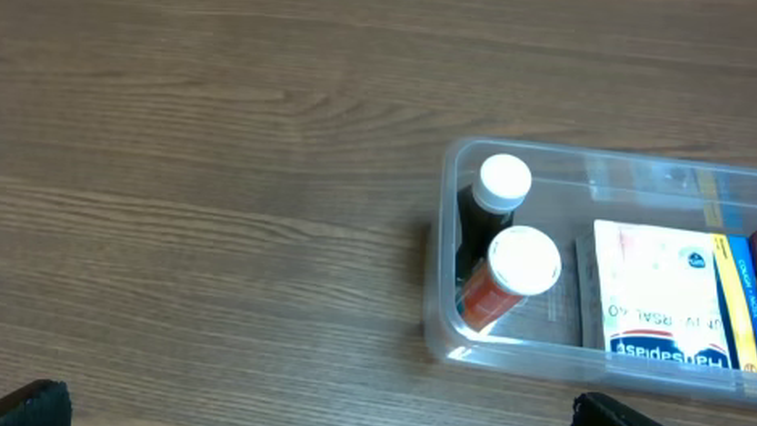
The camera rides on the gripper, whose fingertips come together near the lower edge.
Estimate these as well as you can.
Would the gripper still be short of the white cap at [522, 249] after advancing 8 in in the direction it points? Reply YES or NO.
NO.
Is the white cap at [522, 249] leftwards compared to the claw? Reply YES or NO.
NO.
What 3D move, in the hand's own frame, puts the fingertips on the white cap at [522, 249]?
3.8 in right, 1.9 in down and 5.9 in forward.
